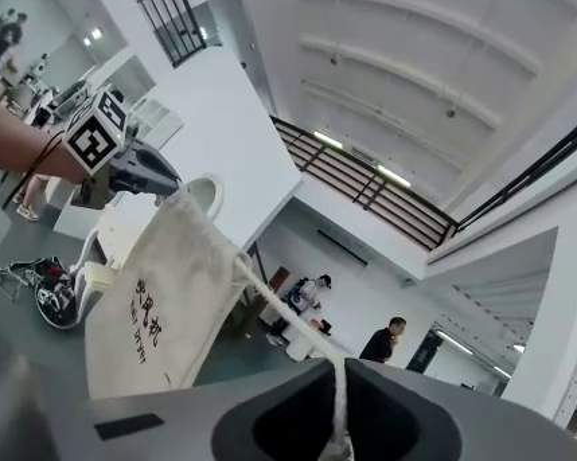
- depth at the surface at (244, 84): 263 centimeters.
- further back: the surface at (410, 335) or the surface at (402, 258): The surface at (410, 335).
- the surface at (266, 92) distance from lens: 593 centimeters.
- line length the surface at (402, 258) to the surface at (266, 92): 616 centimeters.
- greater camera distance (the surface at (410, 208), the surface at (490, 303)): The surface at (410, 208).
